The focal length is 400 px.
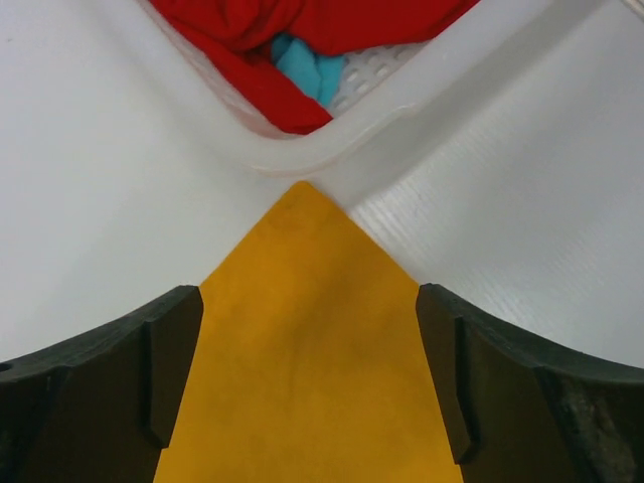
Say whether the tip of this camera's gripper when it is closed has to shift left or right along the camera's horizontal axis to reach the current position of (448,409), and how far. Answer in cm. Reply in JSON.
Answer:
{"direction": "right", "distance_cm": 4.4}

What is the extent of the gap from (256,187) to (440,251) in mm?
122

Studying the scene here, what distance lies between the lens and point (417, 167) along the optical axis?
0.800 ft

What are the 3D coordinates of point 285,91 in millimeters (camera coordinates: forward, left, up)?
(205, 21, 79)

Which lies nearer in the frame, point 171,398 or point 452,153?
point 171,398

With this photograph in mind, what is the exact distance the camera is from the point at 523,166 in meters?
0.24

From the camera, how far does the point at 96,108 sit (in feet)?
0.88

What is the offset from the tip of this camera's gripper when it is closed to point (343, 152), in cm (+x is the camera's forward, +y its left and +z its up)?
(-0.4, -1.3, 5.3)

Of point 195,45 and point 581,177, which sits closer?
point 195,45

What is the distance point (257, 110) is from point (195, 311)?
0.09 metres

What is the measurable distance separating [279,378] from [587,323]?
0.610 ft

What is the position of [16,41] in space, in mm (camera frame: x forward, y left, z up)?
(277, 218, 143)

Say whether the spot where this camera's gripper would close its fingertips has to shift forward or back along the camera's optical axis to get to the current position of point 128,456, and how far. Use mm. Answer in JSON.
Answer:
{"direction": "back", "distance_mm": 55}

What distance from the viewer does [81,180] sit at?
266 mm

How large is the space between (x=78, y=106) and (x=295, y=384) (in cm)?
23.8

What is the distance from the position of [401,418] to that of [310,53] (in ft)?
0.73

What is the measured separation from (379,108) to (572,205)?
15.8cm

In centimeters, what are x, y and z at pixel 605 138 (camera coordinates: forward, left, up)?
(23.4, -16.8, 6.3)

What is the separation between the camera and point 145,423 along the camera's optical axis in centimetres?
10.3

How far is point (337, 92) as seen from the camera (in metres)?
0.25

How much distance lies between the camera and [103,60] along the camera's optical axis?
0.27 m

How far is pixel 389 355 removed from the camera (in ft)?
0.78

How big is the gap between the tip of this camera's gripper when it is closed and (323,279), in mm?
96

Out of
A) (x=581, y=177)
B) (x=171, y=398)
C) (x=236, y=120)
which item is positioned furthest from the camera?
(x=581, y=177)

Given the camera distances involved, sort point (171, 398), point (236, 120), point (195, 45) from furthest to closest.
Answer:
point (195, 45) > point (236, 120) > point (171, 398)

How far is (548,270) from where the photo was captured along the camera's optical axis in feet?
0.76

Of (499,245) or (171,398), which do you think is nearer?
(171,398)
